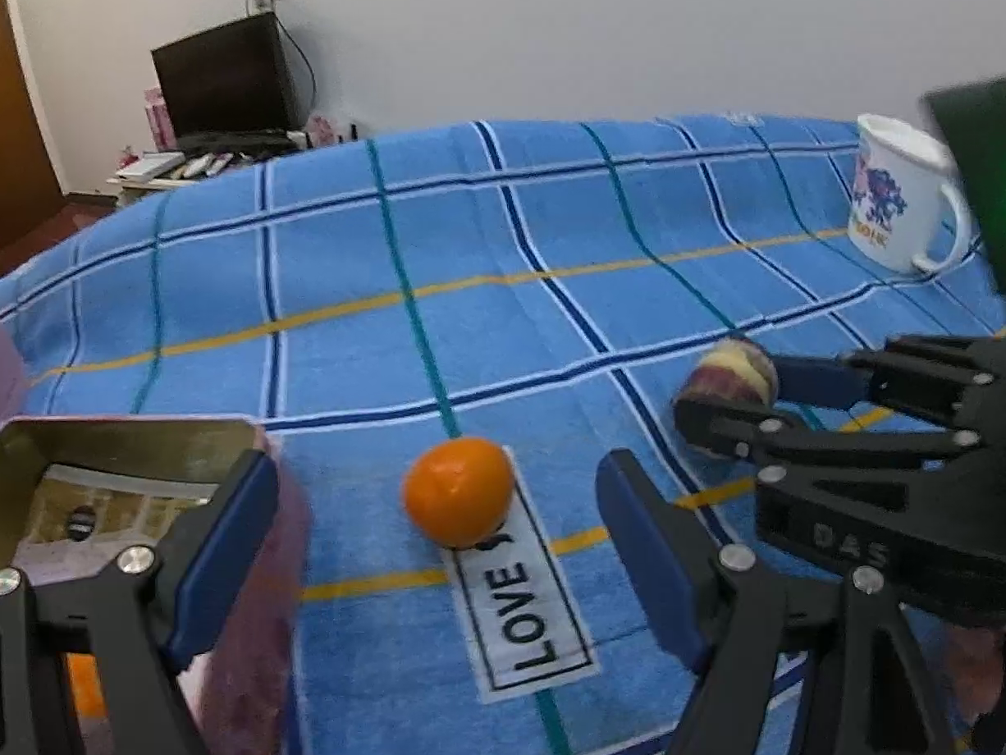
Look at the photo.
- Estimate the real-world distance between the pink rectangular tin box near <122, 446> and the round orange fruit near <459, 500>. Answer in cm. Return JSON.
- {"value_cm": 13.9}
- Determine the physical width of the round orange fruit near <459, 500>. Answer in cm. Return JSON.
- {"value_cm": 3.8}
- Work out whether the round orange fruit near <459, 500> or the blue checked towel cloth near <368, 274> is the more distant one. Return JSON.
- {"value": "blue checked towel cloth"}
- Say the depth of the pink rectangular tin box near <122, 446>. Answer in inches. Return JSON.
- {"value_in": 6.9}
